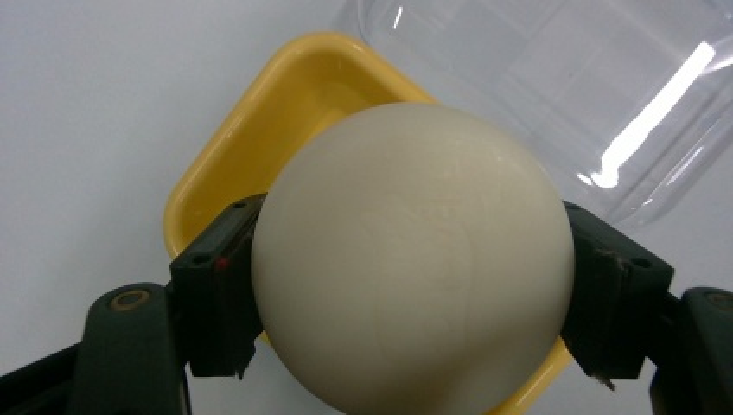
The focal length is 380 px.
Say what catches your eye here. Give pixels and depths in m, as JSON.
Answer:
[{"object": "cream-white ball", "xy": [414, 260], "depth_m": 0.067}, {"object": "small yellow tray", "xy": [258, 121], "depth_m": 0.122}]

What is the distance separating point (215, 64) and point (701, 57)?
188 mm

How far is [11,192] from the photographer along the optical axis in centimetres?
16.7

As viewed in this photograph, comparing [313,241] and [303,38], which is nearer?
[313,241]

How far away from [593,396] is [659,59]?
134 mm

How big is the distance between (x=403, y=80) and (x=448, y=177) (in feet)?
0.19

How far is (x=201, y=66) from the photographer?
0.16 metres

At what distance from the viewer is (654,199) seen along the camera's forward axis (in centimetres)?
14.4

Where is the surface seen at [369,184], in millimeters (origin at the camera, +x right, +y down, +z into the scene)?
(0, -4, 69)

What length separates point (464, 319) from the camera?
68 mm

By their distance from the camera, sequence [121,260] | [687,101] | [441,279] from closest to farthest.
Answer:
[441,279], [687,101], [121,260]

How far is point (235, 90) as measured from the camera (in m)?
0.15

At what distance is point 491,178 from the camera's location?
0.226ft

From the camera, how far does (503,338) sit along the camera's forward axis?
7.1cm

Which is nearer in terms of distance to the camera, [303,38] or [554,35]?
[303,38]

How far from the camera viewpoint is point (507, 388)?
0.07 meters

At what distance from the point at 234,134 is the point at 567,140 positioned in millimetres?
122

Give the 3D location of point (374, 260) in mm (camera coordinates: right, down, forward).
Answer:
(1, 9, 68)
